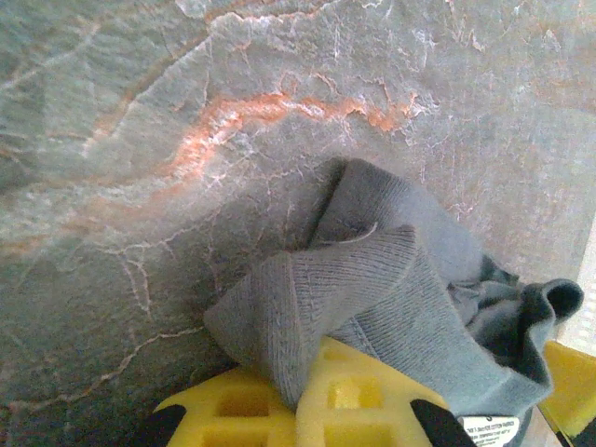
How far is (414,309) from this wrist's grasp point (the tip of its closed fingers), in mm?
33

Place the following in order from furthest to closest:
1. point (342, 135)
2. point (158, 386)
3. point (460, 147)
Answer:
point (460, 147)
point (342, 135)
point (158, 386)

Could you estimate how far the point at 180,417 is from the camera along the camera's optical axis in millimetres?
60

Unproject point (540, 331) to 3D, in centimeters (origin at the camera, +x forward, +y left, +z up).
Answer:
(17.3, -11.8, -5.1)

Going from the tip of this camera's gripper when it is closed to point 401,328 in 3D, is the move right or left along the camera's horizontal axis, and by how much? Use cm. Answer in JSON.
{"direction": "right", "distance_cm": 2.7}

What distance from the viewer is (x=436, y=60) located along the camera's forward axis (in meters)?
0.123

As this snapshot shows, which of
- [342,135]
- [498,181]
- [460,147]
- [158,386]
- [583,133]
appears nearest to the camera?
[158,386]

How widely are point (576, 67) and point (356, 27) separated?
0.810ft

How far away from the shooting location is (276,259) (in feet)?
0.233

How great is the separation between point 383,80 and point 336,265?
6.0 cm

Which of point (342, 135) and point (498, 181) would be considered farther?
point (498, 181)

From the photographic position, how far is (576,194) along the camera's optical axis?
1.101 feet

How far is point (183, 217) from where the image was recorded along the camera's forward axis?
70 mm

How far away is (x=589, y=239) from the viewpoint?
41.5cm

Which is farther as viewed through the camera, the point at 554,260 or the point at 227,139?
the point at 554,260

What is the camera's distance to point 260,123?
0.078 m

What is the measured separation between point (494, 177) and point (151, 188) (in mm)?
171

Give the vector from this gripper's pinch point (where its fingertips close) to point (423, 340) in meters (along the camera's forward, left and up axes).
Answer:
(0.006, -0.034, 0.003)

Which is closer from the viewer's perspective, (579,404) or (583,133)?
(579,404)

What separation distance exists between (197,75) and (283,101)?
0.069 feet

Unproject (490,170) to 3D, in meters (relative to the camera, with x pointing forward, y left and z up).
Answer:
(0.175, -0.095, 0.026)

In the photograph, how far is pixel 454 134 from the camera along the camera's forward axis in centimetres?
14.2

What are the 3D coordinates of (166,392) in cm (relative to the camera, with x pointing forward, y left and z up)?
(7.4, 2.6, -3.4)

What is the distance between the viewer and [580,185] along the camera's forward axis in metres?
0.343

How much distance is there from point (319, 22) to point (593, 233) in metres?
0.476

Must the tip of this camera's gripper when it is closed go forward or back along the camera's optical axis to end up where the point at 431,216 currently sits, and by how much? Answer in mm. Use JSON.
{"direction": "forward", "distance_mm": 30}

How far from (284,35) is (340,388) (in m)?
0.073
